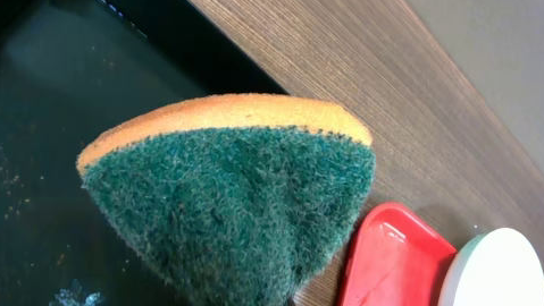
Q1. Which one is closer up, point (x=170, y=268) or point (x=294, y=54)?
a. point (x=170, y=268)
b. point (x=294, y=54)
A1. a

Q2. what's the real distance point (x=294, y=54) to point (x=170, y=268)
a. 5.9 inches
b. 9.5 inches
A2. b

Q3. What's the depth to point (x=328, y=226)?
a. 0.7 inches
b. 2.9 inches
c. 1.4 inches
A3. b

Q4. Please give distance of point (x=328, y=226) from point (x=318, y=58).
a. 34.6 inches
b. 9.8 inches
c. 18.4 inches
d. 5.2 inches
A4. b

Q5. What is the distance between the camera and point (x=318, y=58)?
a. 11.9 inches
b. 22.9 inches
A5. a

